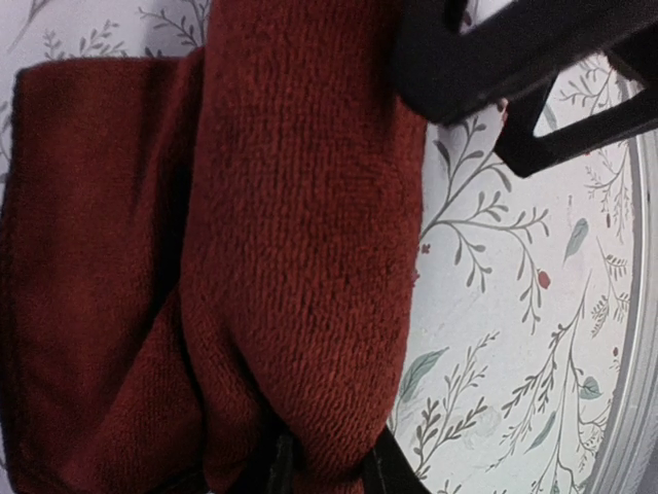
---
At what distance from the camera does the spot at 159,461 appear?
3.3 inches.

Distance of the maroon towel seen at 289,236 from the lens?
2.5 inches.

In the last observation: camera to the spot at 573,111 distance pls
5.8 inches.

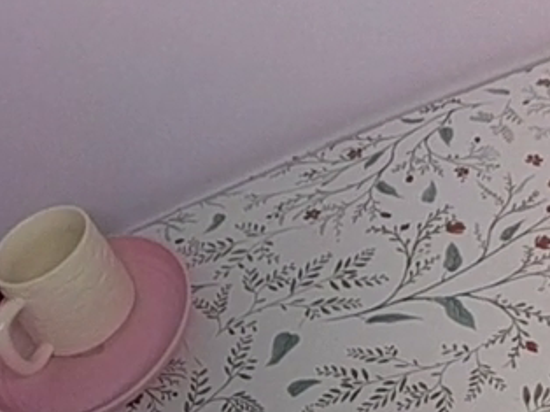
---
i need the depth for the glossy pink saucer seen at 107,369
17.4 inches.

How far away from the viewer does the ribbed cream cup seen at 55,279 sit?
16.4 inches.

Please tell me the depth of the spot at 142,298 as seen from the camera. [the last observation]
19.3 inches.

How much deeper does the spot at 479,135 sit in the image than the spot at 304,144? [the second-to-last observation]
2.7 inches.

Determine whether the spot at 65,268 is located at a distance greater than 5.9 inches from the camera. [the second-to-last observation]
Nope.

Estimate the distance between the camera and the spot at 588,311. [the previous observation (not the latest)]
6.1 inches.

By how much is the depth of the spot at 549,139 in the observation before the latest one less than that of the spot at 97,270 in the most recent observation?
13.7 inches.

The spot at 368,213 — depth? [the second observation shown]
20.3 inches.

